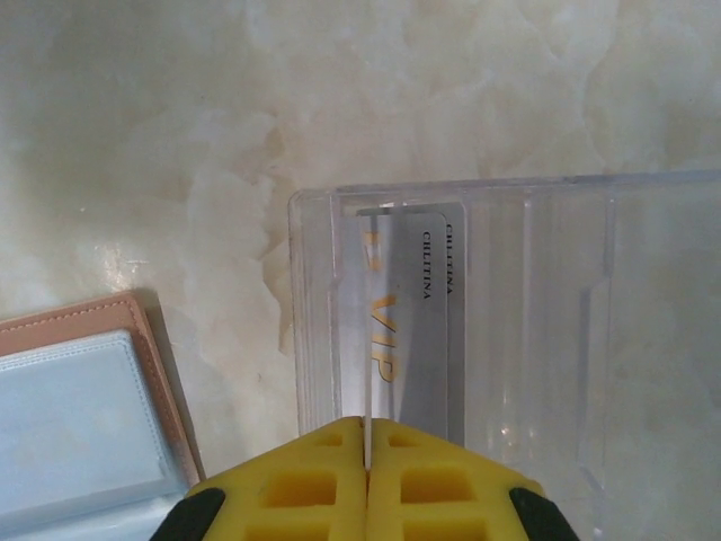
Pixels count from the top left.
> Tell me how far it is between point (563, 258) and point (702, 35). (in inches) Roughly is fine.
4 in
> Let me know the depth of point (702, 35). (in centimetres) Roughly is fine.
15 cm
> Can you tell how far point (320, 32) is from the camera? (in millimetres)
152 mm
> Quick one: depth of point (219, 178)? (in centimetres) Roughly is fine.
16 cm
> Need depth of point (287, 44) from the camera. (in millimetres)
153 mm
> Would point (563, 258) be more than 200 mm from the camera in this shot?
no
